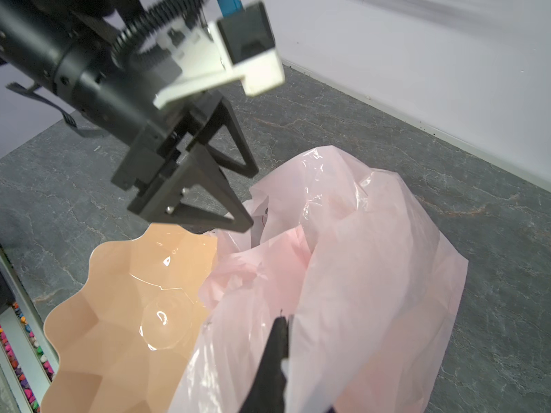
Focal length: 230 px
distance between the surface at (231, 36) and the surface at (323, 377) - 16 cm
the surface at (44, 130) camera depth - 59 cm
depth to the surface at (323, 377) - 8 cm
